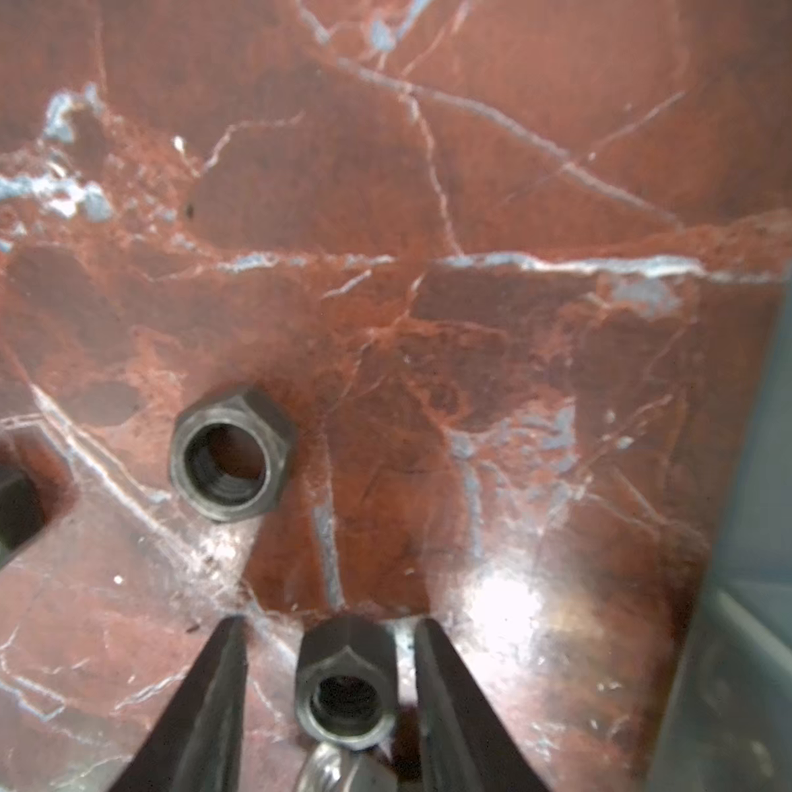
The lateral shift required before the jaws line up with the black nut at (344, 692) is 0.3 cm right.
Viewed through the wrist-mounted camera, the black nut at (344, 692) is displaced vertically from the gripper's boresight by 0.9 cm down.
